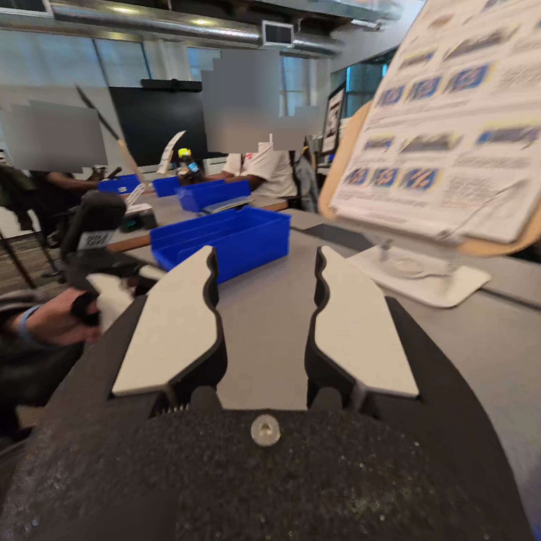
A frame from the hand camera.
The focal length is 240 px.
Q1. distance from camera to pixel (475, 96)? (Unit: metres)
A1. About 0.320 metres.

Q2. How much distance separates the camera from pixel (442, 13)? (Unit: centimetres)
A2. About 39.3 centimetres.

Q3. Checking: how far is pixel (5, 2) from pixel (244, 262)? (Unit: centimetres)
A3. About 469.0 centimetres.

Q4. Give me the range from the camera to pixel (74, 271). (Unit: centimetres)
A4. About 26.5 centimetres.

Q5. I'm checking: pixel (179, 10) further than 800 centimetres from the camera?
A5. No.

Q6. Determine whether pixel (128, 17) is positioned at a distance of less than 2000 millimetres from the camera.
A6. No.

